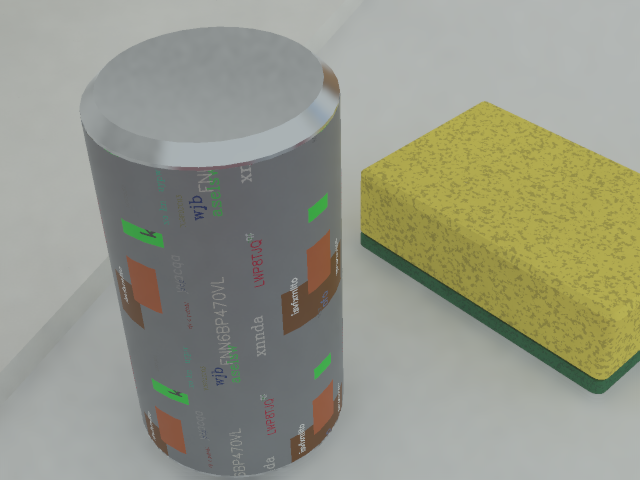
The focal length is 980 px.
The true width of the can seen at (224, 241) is 0.063 m.
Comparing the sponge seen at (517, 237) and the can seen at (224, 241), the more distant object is the sponge.
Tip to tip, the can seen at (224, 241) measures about 0.132 m.
